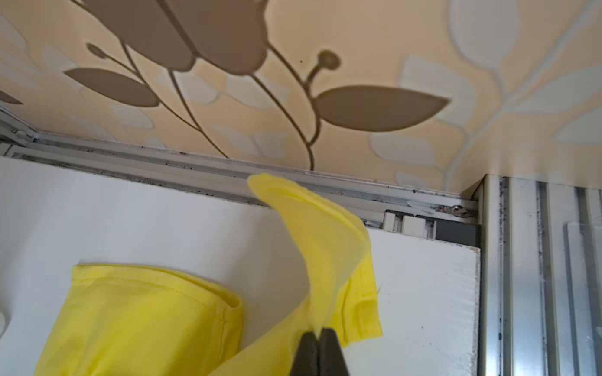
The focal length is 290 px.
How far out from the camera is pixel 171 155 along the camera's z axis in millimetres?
436

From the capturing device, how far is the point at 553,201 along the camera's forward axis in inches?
9.78

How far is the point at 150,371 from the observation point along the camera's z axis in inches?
10.50

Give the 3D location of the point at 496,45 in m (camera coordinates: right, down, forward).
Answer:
(0.112, -0.076, 0.161)

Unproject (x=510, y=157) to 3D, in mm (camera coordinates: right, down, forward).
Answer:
(179, -24, 240)

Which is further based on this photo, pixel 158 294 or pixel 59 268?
pixel 59 268

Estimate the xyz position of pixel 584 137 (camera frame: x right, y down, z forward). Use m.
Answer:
(0.203, -0.034, 0.199)

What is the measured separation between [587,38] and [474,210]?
0.179 m

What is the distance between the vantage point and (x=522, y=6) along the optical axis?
14.1cm

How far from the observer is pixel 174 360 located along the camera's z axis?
0.269 metres

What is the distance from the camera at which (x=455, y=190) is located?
0.304 meters

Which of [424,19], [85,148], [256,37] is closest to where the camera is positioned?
[424,19]

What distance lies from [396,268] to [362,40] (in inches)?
6.96

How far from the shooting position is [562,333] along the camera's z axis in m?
0.212

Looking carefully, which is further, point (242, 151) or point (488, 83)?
point (242, 151)

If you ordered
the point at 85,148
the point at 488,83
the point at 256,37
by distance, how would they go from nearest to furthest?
1. the point at 488,83
2. the point at 256,37
3. the point at 85,148

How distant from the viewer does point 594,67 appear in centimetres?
15.5

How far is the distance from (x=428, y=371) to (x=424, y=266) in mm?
74

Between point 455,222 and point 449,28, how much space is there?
0.577 ft

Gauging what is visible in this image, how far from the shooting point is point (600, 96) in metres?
0.169

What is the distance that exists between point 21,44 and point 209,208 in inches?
9.79

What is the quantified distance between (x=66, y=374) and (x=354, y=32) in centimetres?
37.2
